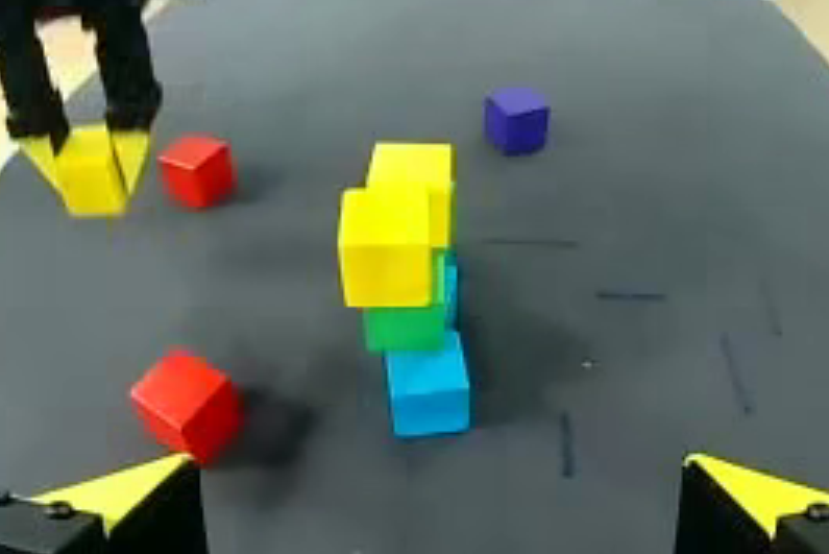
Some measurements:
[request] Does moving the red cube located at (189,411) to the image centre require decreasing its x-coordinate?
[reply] No
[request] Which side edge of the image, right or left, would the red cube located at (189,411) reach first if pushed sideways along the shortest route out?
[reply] Left
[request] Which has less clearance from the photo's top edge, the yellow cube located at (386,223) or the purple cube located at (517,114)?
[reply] The purple cube
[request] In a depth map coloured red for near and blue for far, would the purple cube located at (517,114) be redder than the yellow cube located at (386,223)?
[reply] No
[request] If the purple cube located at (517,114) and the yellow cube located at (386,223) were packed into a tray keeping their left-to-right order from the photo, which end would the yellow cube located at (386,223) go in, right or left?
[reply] Left
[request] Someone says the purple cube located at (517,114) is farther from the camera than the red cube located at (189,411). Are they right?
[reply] Yes
